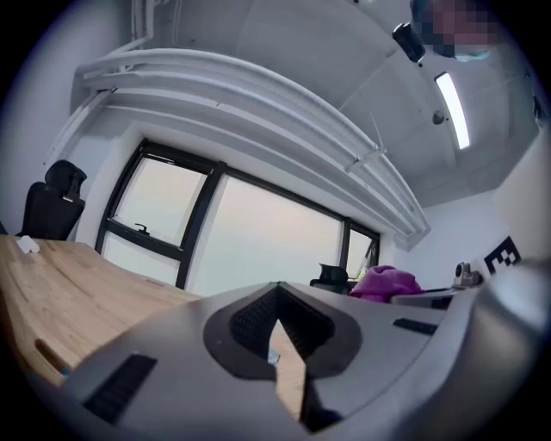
In this image, the depth of the spot at (217, 201) is roughly 1110 mm.
A straight line from the spot at (219, 170) to the spot at (350, 204) would be 1351 mm long.
A straight line from the spot at (292, 119) to the spot at (188, 276) would be 1416 mm long.
In this image, the depth of the spot at (219, 170) is roughly 1063 mm.
The Euclidean distance from the spot at (235, 213) to the spot at (196, 217) measures 344 mm.
Along the camera's viewing axis, the spot at (292, 119) is 743 mm out.
